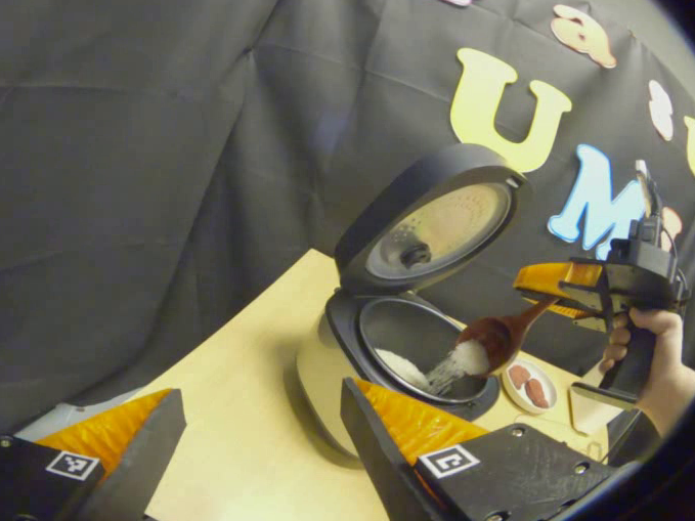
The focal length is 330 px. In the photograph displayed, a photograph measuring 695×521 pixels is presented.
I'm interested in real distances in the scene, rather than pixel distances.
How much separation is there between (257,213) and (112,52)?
2.060 feet

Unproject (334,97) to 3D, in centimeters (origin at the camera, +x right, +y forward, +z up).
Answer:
(-1.2, 77.2, 48.4)

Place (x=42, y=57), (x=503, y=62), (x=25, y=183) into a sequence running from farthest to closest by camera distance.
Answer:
(x=503, y=62) → (x=25, y=183) → (x=42, y=57)

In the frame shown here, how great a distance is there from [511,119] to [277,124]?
0.649 meters

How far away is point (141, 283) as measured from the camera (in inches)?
28.30

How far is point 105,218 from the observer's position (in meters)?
0.546

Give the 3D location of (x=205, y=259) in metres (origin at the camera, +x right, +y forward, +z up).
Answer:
(-0.450, 0.971, 0.000)

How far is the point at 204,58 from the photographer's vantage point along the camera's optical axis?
0.569 m

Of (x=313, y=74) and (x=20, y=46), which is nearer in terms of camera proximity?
(x=20, y=46)

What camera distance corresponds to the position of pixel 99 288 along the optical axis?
60.1cm

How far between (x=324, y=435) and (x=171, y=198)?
674mm

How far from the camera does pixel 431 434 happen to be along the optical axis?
3.89 inches

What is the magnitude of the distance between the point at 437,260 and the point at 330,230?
513 millimetres

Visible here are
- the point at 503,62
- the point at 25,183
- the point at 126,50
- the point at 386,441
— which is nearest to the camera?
the point at 386,441

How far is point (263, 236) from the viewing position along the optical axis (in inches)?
37.02

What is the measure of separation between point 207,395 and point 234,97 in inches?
30.91

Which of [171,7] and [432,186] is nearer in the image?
[432,186]

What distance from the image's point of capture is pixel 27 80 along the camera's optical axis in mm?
249

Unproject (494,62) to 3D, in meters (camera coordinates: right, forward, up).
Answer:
(0.449, 0.670, 0.569)

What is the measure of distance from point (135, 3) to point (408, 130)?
73.2 cm

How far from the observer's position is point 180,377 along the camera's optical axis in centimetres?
36.1

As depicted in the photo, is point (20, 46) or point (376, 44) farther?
point (376, 44)

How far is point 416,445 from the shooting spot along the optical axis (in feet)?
0.303
